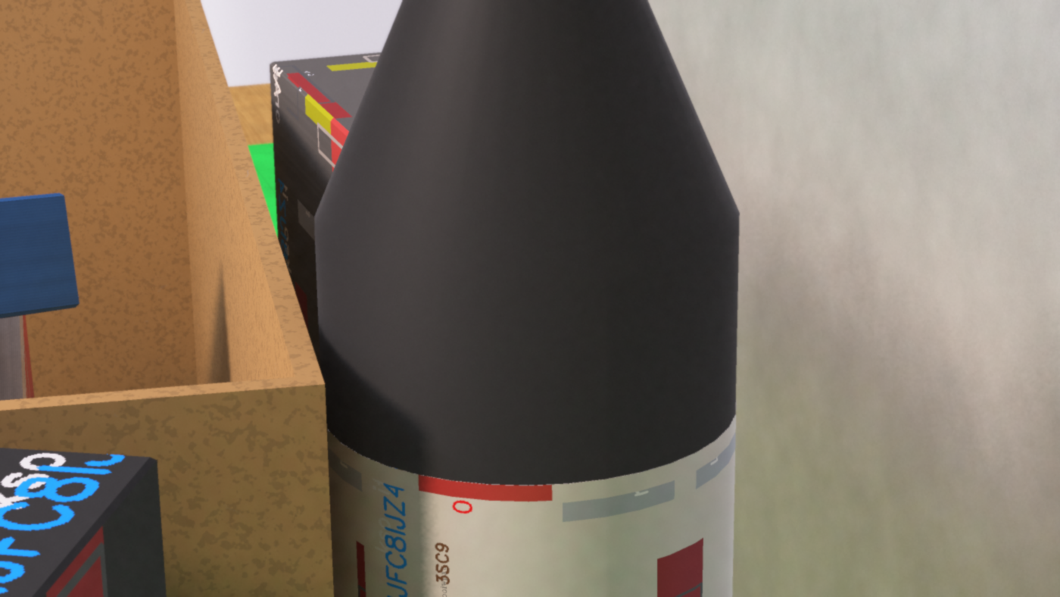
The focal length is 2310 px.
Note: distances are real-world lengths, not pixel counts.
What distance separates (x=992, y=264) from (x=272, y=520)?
19.62 inches

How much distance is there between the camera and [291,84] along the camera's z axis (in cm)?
56.7

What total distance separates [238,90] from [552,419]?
4789mm

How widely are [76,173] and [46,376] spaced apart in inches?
2.84

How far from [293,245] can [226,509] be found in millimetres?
209

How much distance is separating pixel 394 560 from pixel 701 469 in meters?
0.056

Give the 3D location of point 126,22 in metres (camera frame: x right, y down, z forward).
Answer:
(-0.131, -0.090, 0.749)

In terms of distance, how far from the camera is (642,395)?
389 millimetres

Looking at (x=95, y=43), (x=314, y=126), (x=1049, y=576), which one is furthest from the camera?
(x=1049, y=576)

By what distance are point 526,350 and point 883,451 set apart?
1.903 feet

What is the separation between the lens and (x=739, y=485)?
1.097m

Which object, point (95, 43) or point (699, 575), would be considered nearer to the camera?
point (699, 575)

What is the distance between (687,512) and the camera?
1.323 ft

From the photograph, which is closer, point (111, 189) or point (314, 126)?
point (314, 126)

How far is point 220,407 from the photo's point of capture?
37.7cm

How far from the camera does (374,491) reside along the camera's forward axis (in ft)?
1.316

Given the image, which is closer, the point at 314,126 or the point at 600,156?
the point at 600,156

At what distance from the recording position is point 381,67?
1.302 feet

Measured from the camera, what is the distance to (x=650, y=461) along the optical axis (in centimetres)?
39.4

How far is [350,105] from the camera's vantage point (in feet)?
1.783

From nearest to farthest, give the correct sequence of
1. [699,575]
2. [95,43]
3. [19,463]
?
[19,463], [699,575], [95,43]

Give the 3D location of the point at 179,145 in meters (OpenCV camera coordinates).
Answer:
(-0.116, -0.051, 0.766)

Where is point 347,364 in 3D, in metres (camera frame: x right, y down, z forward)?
(-0.032, 0.011, 0.399)
